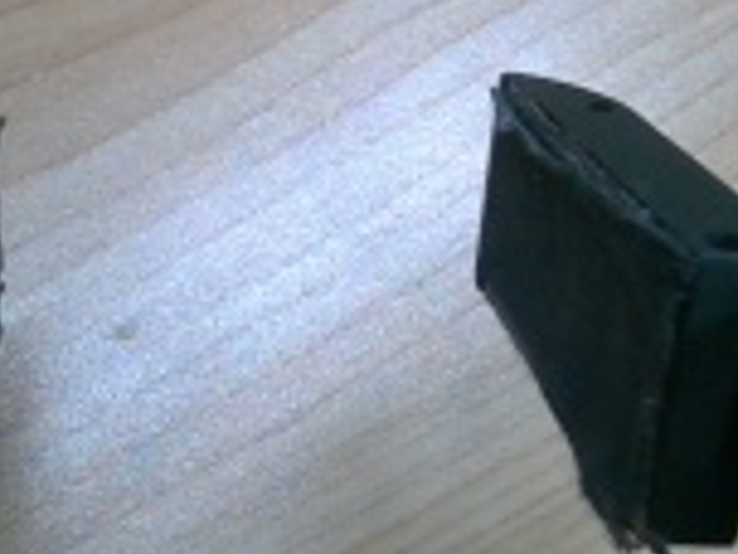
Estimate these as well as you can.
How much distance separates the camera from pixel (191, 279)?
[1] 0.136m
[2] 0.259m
[1]
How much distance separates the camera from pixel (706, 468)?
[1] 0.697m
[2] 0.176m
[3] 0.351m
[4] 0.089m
[4]
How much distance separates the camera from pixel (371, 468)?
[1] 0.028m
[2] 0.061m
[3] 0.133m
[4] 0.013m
[3]
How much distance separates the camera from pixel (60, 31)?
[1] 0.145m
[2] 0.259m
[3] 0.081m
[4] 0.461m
[1]
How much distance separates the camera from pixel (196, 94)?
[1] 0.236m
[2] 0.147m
[2]
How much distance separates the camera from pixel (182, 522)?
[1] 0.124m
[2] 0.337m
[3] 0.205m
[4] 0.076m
[1]
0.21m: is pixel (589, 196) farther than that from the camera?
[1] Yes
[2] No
[2]
